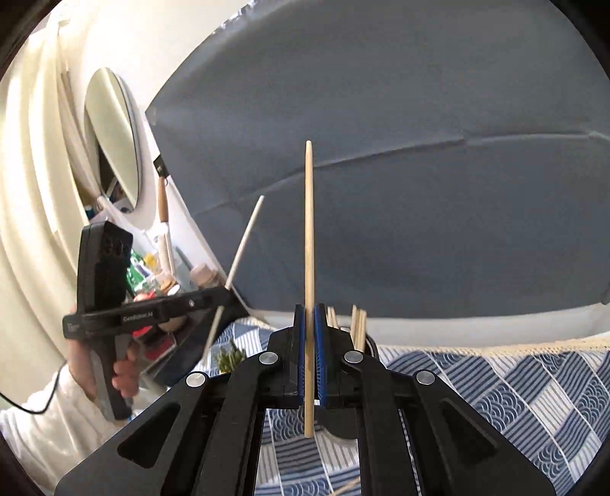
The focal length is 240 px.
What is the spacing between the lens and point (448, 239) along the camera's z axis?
286 millimetres

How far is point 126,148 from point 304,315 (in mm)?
1072

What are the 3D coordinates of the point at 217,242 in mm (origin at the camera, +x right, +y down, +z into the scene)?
(-216, -28, 553)

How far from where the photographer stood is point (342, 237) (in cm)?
37.1

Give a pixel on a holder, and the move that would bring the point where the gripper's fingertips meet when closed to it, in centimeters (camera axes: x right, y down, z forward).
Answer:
[372, 345], offset (7.1, 6.1, 9.8)

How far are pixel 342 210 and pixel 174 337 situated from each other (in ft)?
1.72

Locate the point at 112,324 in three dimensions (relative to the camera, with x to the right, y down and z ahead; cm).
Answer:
(-15.3, 5.7, 13.4)

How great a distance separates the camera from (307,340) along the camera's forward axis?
0.381 feet

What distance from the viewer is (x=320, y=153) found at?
0.30 metres

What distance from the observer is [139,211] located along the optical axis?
0.67 meters

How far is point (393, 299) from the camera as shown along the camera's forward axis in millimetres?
398

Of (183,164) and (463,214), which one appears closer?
(463,214)

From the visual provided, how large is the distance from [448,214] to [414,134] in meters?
0.11

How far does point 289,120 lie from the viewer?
0.29 metres

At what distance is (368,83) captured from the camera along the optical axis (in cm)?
21.8

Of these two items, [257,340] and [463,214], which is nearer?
[463,214]

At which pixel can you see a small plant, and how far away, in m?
(229, 359), 0.360 m

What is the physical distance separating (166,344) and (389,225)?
0.59m

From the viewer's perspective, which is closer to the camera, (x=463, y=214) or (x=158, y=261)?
(x=463, y=214)

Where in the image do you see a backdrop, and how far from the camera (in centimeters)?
[419,172], 25.6 centimeters

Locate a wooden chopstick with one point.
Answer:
(309,248)
